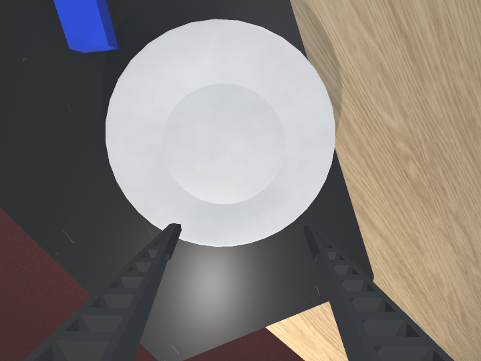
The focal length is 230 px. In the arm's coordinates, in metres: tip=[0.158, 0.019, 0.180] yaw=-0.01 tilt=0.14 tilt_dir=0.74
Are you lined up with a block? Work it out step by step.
Block: pixel (87, 25)
Where the gripper would land: (229, 152)
Gap right in the picture ≈ -0.126 m
Gap up in the picture ≈ 0.123 m
Picture right, in the arm's axes = (cos(yaw), sin(yaw)) = (cos(-0.01), sin(-0.01)) = (1.000, -0.010)
Picture up, in the arm's axes = (-sin(yaw), cos(yaw)) = (0.010, 1.000)
Move = gap right · picture right + gap up · picture up = -0.126 · (1.000, -0.010) + 0.123 · (0.010, 1.000) = (-0.125, 0.124) m
New position = tip + move = (0.158, 0.019) + (-0.125, 0.124) = (0.033, 0.143) m
Distance to move = √((-0.125)² + 0.124²) = 0.176 m
Lined up (within 0.02 m)? 0.176 ≥ 0.02, so no
